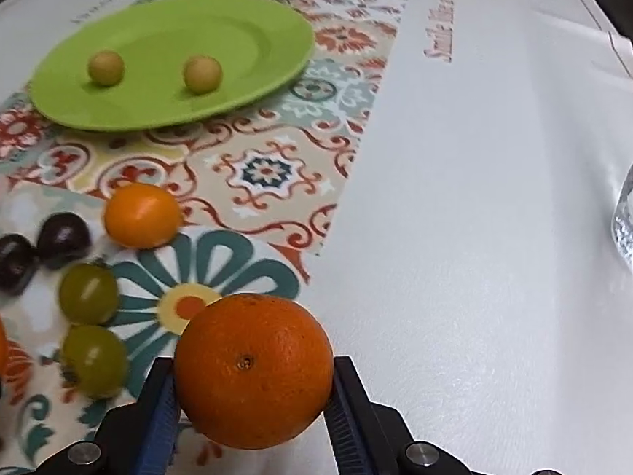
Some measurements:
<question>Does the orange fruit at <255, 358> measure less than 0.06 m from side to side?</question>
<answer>yes</answer>
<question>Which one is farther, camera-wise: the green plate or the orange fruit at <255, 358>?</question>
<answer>the green plate</answer>
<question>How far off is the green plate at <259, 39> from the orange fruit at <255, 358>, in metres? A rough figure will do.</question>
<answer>approx. 0.30 m</answer>
